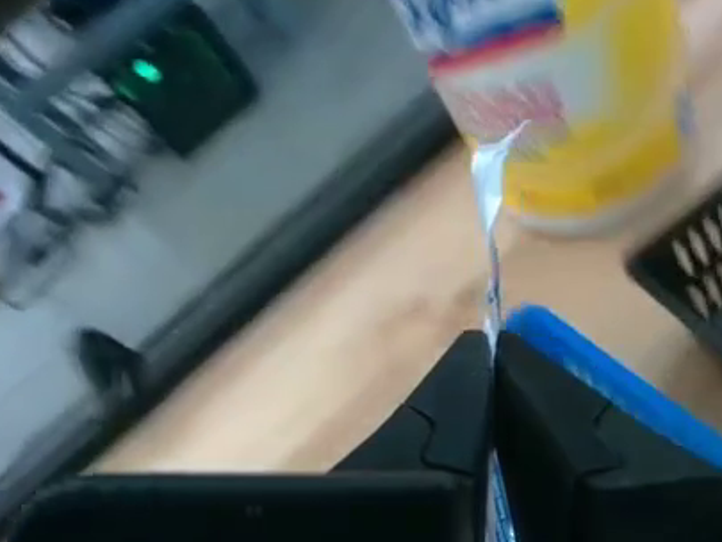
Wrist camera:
Q1. What's the camera's distance to pixel (685, 82) (meters)?
A1. 0.232 m

Q2. Pixel (712, 284) or pixel (421, 216), which one's closer?
A2. pixel (712, 284)

Q3. Estimate how far from the lens pixel (65, 29) is. Give it in meters.
A3. 2.465 m

